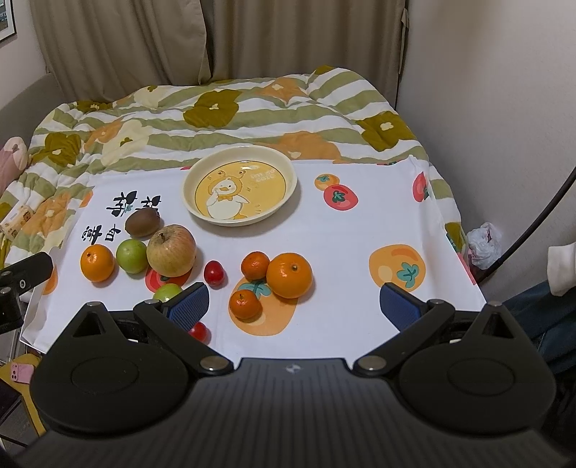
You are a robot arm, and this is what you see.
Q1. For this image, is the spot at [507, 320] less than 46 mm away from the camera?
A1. no

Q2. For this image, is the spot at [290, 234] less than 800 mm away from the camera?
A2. yes

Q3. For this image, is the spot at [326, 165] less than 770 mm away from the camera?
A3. yes

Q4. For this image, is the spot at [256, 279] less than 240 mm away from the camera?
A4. no

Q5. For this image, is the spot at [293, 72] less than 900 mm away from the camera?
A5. no

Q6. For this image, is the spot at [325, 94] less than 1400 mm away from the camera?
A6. yes

